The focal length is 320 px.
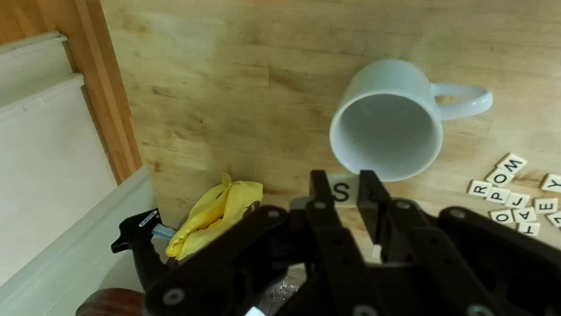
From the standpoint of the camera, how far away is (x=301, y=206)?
0.14 meters

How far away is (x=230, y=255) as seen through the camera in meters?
0.10

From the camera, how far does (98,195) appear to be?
73.77 inches

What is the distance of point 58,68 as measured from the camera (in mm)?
1552

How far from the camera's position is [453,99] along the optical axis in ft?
1.00

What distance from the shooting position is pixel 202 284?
8.6 centimetres

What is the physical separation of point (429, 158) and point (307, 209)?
15.6cm

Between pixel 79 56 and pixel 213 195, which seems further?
pixel 79 56

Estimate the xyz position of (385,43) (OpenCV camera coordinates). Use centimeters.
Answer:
(9.6, -10.8, 29.9)

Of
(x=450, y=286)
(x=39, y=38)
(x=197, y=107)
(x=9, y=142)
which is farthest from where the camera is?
(x=39, y=38)

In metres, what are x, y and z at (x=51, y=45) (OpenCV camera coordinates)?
(-1.078, -0.529, 1.503)

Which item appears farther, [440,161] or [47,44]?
[47,44]

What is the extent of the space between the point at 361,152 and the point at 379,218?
0.15m

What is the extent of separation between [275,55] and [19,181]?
1.58 meters

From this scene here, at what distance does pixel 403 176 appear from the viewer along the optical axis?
256 millimetres

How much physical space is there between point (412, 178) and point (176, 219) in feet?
1.25

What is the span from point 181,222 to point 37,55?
141.4 cm

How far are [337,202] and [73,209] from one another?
1940 millimetres

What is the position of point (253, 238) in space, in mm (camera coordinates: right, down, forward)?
(-9, 26, 105)

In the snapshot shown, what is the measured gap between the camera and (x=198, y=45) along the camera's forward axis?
1.171 feet

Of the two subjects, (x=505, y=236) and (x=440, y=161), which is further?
(x=440, y=161)

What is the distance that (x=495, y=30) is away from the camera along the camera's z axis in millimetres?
269

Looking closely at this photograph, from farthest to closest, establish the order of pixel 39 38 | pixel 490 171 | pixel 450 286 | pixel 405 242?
pixel 39 38
pixel 490 171
pixel 405 242
pixel 450 286
